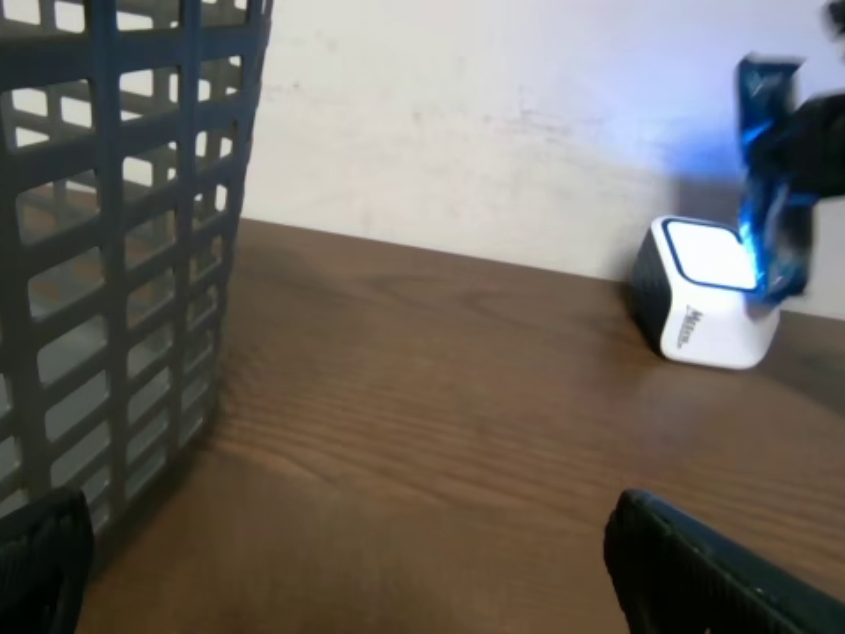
Looking at the white barcode scanner, how wide is it? Give it in millimetres. Just the number.
104

